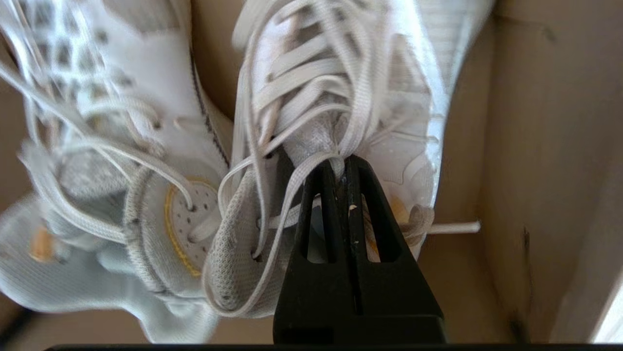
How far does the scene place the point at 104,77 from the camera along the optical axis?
6.23 inches

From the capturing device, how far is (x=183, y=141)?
6.79 inches

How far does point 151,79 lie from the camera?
16.3cm

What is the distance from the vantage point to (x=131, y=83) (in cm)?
16.2

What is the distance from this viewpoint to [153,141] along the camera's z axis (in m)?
0.165

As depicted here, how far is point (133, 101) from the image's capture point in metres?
0.163

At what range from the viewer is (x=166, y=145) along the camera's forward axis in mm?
167

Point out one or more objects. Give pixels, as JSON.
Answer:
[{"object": "box wall", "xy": [536, 121]}]

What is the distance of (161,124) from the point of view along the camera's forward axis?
0.555 ft
